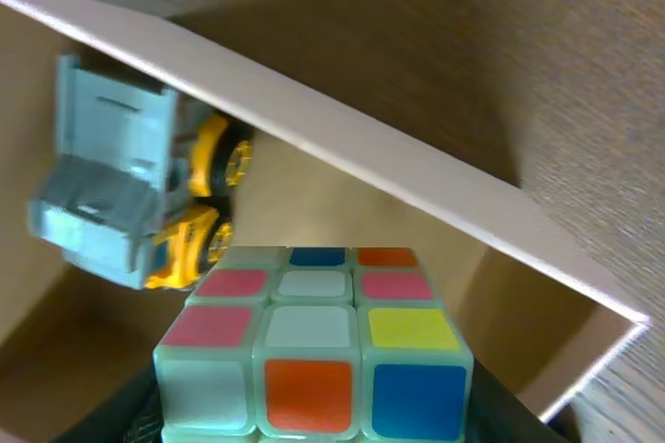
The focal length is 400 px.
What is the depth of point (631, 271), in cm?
17.5
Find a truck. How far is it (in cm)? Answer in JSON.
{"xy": [131, 203], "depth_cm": 14.4}
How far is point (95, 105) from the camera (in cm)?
14.1
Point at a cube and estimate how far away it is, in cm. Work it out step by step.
Pixel: (418, 361)
Edge pixels: (363, 373), (471, 373)
Size in the image = 471 - 363 = 108 px
Real size ~ 1.9 cm
Distance = focal length * real size / size in the image = 400 * 1.9 / 108 = 7.0 cm
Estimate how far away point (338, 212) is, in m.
0.200
